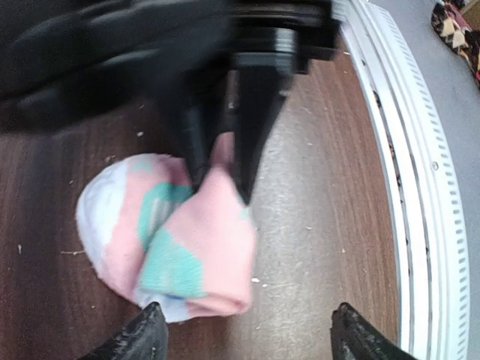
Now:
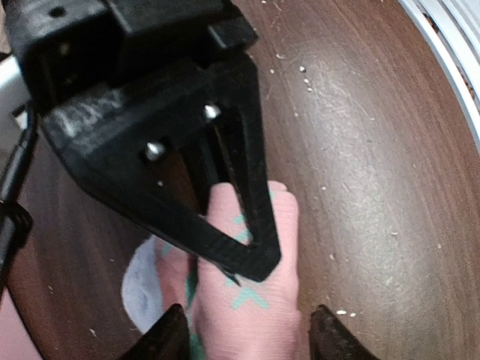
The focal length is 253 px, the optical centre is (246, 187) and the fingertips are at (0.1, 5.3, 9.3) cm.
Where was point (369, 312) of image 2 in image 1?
[278, 287]
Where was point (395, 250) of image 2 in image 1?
[307, 241]
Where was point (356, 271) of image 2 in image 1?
[273, 248]
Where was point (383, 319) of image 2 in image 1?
[290, 297]
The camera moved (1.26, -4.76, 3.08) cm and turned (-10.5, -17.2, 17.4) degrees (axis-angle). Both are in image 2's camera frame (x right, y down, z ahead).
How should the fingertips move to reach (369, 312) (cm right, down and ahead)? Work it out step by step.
Match in image 1: (278, 287)
Lens distortion: too large to triangulate
Depth ≈ 11.7 cm
Right of the camera ≈ 6.8 cm
Down from the camera ≈ 6.9 cm
From the fingertips = (right, down, depth) - fingertips = (6.8, 6.9, 11.7) - (0.1, 5.3, 9.3) = (6.7, 1.6, 2.4) cm
Would closing now pinch that exact spot? no
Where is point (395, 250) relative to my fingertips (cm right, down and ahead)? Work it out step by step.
Match in image 1: (307, 241)
Lens distortion: too large to triangulate
Depth ≈ 11.9 cm
Right of the camera ≈ 8.1 cm
Down from the camera ≈ 3.4 cm
From the fingertips = (right, down, depth) - fingertips = (8.1, 3.4, 11.9) - (0.1, 5.3, 9.3) = (8.0, -1.9, 2.6) cm
Would closing now pinch that exact spot? no
